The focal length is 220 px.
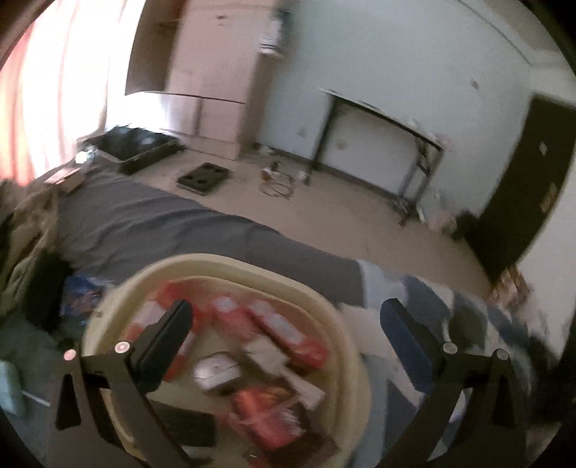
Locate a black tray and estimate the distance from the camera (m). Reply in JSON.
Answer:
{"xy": [133, 148], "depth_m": 1.061}

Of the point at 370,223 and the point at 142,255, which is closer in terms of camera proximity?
the point at 142,255

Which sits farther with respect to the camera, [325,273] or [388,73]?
[388,73]

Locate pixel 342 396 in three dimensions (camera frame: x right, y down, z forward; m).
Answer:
(0.051, 0.144, 0.160)

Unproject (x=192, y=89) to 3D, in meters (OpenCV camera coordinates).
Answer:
(-0.627, -0.996, 1.170)

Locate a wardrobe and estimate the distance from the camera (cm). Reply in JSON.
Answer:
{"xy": [216, 72], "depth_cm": 108.9}

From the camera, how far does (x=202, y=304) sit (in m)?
0.187

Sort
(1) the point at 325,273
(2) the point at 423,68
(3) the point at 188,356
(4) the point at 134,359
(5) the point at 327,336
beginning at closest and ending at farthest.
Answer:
(4) the point at 134,359
(3) the point at 188,356
(5) the point at 327,336
(1) the point at 325,273
(2) the point at 423,68

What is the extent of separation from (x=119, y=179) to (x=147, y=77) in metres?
1.551

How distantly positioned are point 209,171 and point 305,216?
613 mm

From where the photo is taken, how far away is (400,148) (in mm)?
1469

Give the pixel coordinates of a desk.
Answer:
[382,119]

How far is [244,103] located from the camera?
3.982 feet

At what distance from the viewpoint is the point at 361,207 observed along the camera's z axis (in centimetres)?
143.6

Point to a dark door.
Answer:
[522, 187]

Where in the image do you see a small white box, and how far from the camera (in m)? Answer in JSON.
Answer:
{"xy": [216, 371], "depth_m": 0.139}

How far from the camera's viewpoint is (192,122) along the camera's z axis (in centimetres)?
132.1

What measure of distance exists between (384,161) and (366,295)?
1609 mm

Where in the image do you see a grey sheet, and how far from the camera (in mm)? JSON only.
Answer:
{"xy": [162, 223], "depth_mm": 262}

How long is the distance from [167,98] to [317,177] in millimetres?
1275

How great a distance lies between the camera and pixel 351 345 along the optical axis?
19.3 centimetres

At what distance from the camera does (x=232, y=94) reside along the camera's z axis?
1.180 m

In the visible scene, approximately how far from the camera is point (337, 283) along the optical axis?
27.6 centimetres
